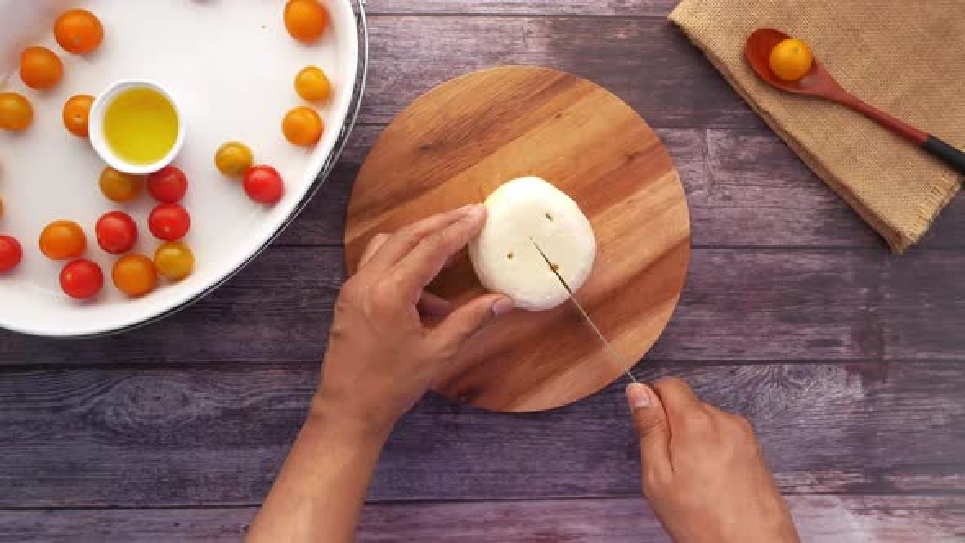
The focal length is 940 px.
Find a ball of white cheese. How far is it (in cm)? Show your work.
Location: (519, 251)
Edges: (524, 177), (542, 309)
Size in pixels = sqrt((542 - 524)^2 + (309 - 177)^2) = 133 px
Actual size ≈ 9.2 cm
Distance = focal length * actual size / size in pixels = 940 * 9.2 / 133 = 65.0 cm
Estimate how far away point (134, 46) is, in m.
0.66
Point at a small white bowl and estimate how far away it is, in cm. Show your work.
Location: (100, 134)
Edges: (102, 92), (161, 167)
Size in pixels = sqrt((161 - 102)^2 + (167 - 92)^2) = 95 px
Actual size ≈ 6.4 cm
Distance = focal length * actual size / size in pixels = 940 * 6.4 / 95 = 63.3 cm
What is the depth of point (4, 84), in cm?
65.0
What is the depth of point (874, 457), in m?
0.75
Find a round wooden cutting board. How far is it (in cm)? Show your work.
Location: (568, 159)
Edges: (450, 80), (627, 368)
Size in pixels = sqrt((627 - 450)^2 + (368 - 80)^2) = 338 px
Actual size ≈ 24.3 cm
Distance = focal length * actual size / size in pixels = 940 * 24.3 / 338 = 67.6 cm
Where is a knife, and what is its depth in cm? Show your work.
Location: (584, 313)
Edges: (530, 236), (635, 381)
Size in pixels = sqrt((635 - 530)^2 + (381 - 236)^2) = 179 px
Actual size ≈ 12.9 cm
Distance = focal length * actual size / size in pixels = 940 * 12.9 / 179 = 67.7 cm
